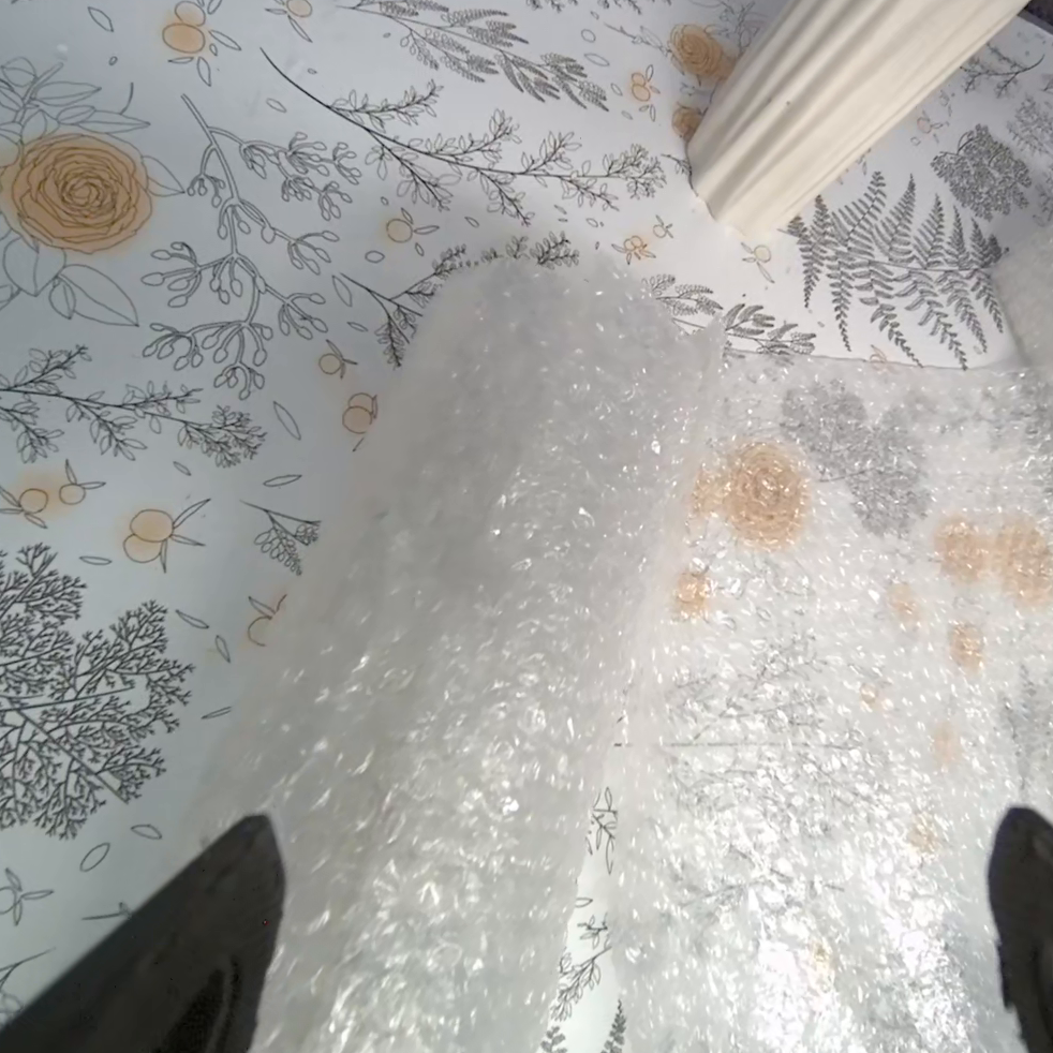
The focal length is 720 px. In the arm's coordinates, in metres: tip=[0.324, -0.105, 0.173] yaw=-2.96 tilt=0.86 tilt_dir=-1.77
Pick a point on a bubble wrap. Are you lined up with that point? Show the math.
Bubble wrap: pixel (427, 703)
Where the gripper would land if it went straight down: (489, 775)
Gap right in the picture ≈ -0.015 m
Gap up in the picture ≈ 0.015 m
Picture right, in the arm's axes = (cos(yaw), sin(yaw)) = (cos(-2.96), sin(-2.96)) = (-0.984, -0.181)
Picture up, in the arm's axes = (-sin(yaw), cos(yaw)) = (0.181, -0.984)
Move = gap right × picture right + gap up × picture up = -0.015 × (-0.984, -0.181) + 0.015 × (0.181, -0.984) = (0.017, -0.012) m
New position = tip + move = (0.324, -0.105) + (0.017, -0.012) = (0.341, -0.117) m
Distance to move = √(0.017² + (-0.012)²) = 0.021 m
Lined up (within 0.02 m)? 0.021 ≥ 0.02, so no
